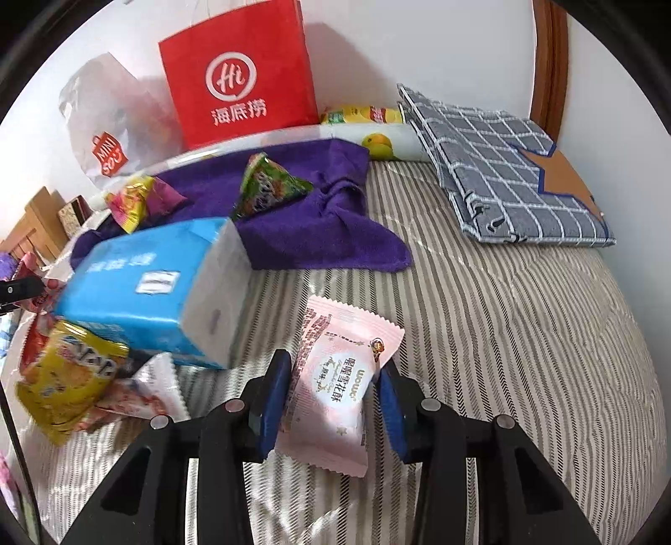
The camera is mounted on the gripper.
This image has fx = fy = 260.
The real-world distance between pixel (235, 84) and pixel (181, 165) is approximately 15.2 cm.
The range from the camera to pixel (343, 110) is 36.2 cm.
Weighing pixel (235, 84) against pixel (470, 452) for camera distance, the nearer is pixel (470, 452).
Weighing pixel (334, 195) against pixel (478, 109) for camera distance, the nearer is pixel (334, 195).
